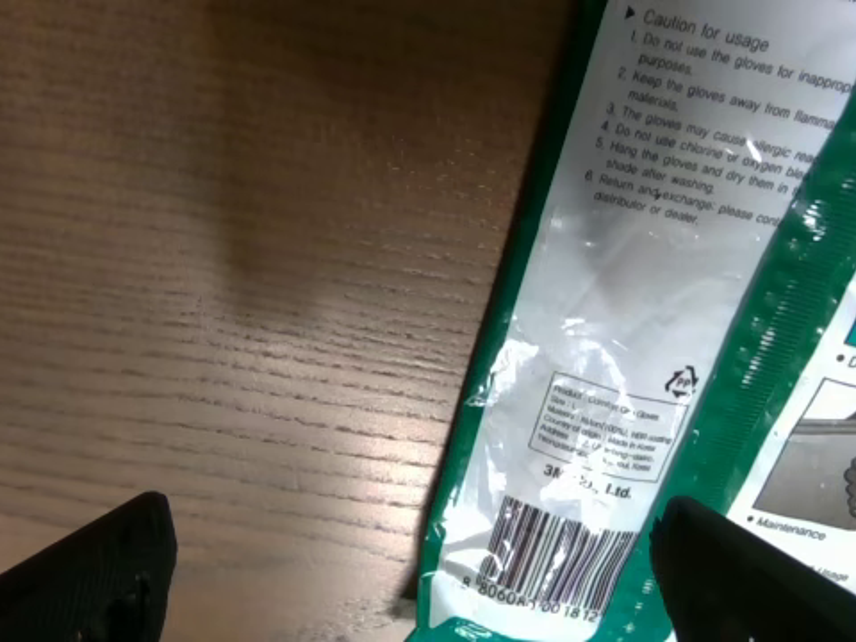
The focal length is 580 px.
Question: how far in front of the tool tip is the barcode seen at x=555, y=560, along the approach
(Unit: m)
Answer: 0.038m

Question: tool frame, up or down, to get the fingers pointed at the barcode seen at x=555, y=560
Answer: down

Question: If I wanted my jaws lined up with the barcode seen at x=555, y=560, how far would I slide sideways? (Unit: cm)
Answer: right by 3.9cm

